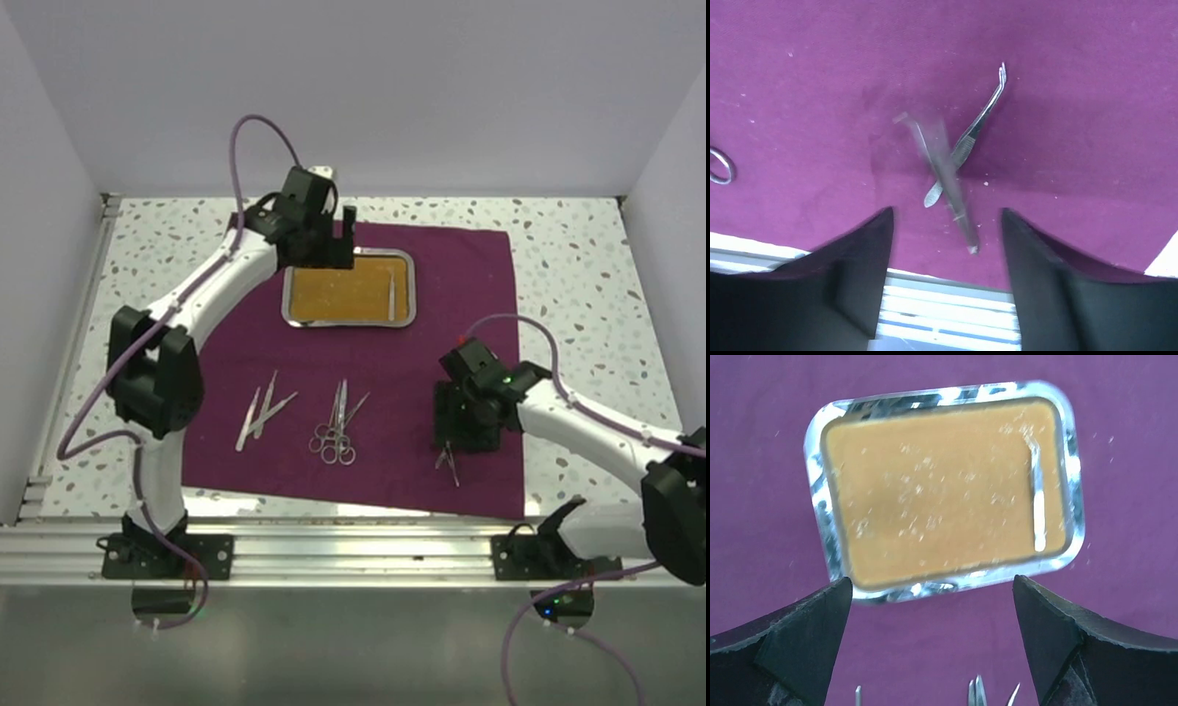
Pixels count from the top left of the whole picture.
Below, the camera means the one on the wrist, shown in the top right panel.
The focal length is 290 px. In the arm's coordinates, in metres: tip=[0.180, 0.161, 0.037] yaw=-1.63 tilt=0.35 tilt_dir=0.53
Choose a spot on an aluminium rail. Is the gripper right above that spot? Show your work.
Aluminium rail: at (944, 307)
Where the gripper would land: (956, 184)
Gap right in the picture ≈ -0.011 m
Gap up in the picture ≈ -0.145 m
Picture right, in the arm's axes = (cos(yaw), sin(yaw)) = (cos(-1.63), sin(-1.63)) = (-0.059, -0.998)
Picture up, in the arm's axes = (-sin(yaw), cos(yaw)) = (0.998, -0.059)
Move = gap right · picture right + gap up · picture up = -0.011 · (-0.059, -0.998) + (-0.145) · (0.998, -0.059) = (-0.144, 0.020) m
Target = tip + move = (0.180, 0.161) + (-0.144, 0.020) = (0.036, 0.181) m
Length of the move = √((-0.144)² + 0.020²) = 0.145 m
Lined up (within 0.02 m)? 0.145 ≥ 0.02, so no
